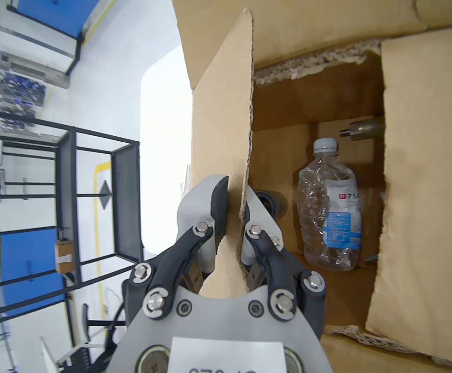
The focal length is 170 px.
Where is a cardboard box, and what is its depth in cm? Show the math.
Location: (65, 264)
Edges: (64, 240), (65, 273)
Apparent size = sqrt((65 - 64)^2 + (273 - 240)^2) = 33 px
Real size ≈ 16.4 cm
Distance from the camera = focal length * real size / apparent size = 170 * 16.4 / 33 = 84.5 cm
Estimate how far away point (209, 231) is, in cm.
9.2
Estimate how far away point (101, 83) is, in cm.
216.8
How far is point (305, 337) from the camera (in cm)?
4.9
